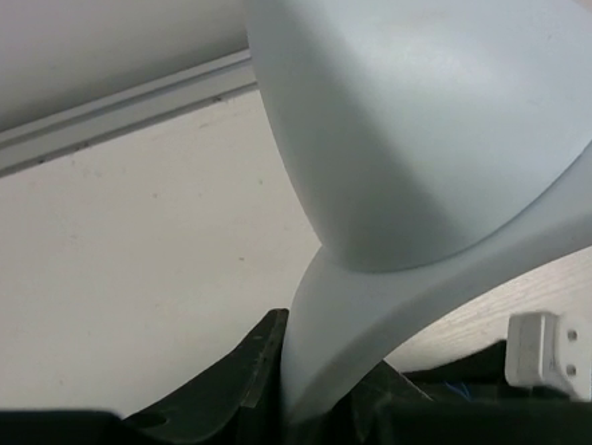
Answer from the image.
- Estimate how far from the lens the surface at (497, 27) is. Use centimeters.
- about 7.3 centimeters
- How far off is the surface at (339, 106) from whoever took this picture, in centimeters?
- about 7.7 centimeters
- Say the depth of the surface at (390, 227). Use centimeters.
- about 7.7 centimeters
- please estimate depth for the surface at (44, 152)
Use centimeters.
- about 56.6 centimeters
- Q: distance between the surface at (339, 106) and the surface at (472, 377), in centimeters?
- about 32.7 centimeters
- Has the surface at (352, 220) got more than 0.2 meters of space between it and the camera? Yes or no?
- no
